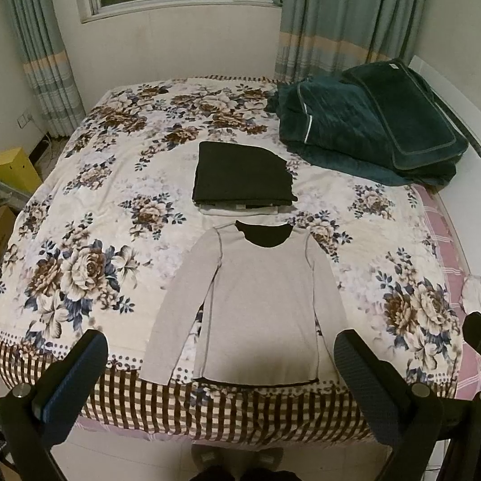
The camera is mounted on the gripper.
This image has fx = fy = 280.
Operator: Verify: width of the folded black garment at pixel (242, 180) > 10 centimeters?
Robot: Yes
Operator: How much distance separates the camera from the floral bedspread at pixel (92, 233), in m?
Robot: Estimated at 0.807 meters.
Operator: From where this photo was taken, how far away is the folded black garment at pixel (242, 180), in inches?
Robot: I'd estimate 31.6 inches.
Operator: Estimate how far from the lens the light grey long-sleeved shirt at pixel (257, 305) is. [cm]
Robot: The light grey long-sleeved shirt at pixel (257, 305) sits about 66.9 centimeters away.
